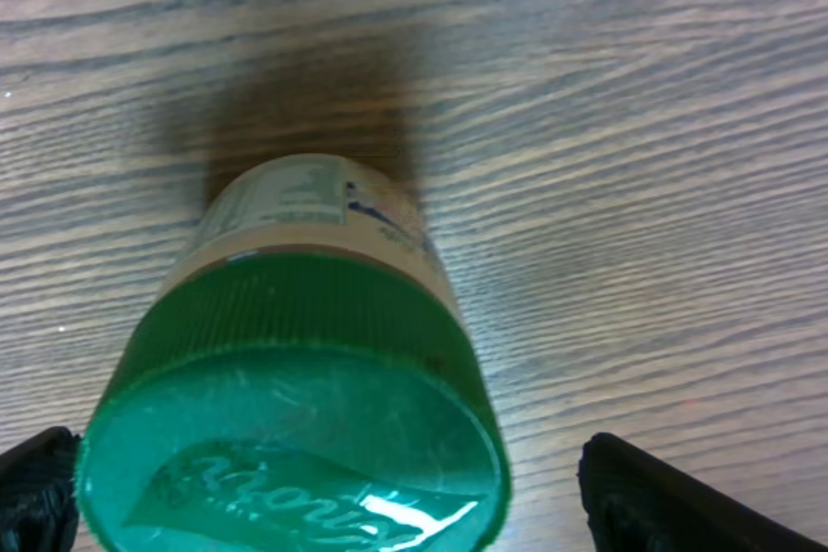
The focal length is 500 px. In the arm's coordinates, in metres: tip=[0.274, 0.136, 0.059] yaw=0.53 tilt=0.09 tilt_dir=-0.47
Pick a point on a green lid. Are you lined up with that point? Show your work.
Green lid: at (292, 434)
Spot straight below the gripper: (334, 284)
Error right in the picture ≈ -0.007 m
Error up in the picture ≈ 0.025 m (as if seen from straight overhead; perspective puts the point's pixel below the landing spot)
Picture right, in the arm's axes = (cos(yaw), sin(yaw)) = (cos(0.53), sin(0.53)) = (0.863, 0.506)
Picture up, in the arm's axes = (-sin(yaw), cos(yaw)) = (-0.506, 0.863)
Move = error right × picture right + error up × picture up = -0.007 × (0.863, 0.506) + 0.025 × (-0.506, 0.863) = (-0.019, 0.018) m
Goal = tip + move = (0.274, 0.136) + (-0.019, 0.018) = (0.255, 0.154) m
Distance to move = √((-0.019)² + 0.018²) = 0.026 m
Lined up (within 0.02 m)? 0.026 ≥ 0.02, so no
